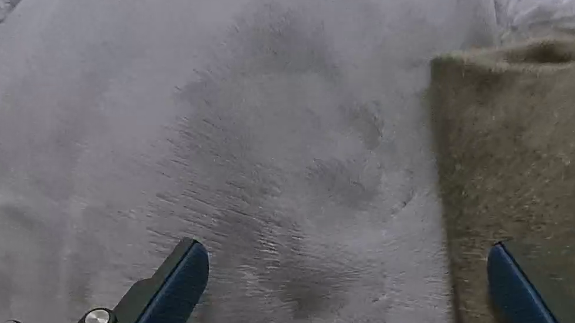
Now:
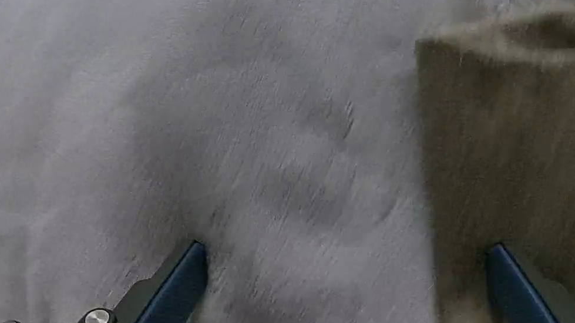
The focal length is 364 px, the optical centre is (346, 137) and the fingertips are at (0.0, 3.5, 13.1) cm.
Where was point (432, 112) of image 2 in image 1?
[445, 119]
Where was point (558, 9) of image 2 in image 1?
[552, 40]
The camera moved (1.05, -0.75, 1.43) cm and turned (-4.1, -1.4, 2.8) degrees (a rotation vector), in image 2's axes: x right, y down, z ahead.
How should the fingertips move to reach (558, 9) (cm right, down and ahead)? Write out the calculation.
Same point in image 1: (552, 40)
Lens distortion: too large to triangulate
Estimated depth ≈ 13.8 cm
Right of the camera ≈ 9.7 cm
Down from the camera ≈ -5.9 cm
From the fingertips = (right, down, depth) - fingertips = (9.7, -5.9, 13.8) - (0.0, 3.5, 13.1) = (9.7, -9.4, 0.7) cm
Is that point where the fingertips would close? no
